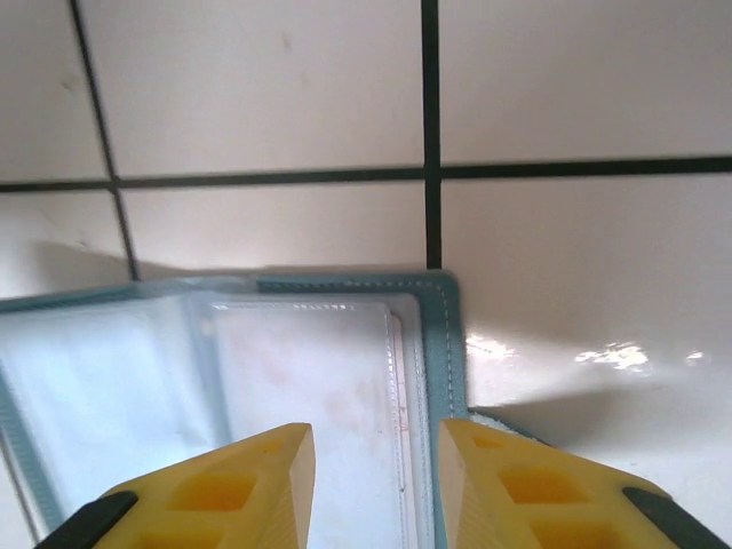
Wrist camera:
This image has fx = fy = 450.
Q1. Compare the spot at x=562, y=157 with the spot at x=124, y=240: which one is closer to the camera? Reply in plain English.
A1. The closer one is the spot at x=562, y=157.

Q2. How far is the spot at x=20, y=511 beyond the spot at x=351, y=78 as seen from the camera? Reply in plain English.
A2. Depth difference is 11.1 centimetres.

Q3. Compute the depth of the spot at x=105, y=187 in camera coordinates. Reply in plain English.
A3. Roughly 14.2 centimetres from the viewpoint.

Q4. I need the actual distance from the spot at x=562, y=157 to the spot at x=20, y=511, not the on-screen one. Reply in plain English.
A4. About 28.2 centimetres apart.

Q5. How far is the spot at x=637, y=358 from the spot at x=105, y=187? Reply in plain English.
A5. 15.9 centimetres

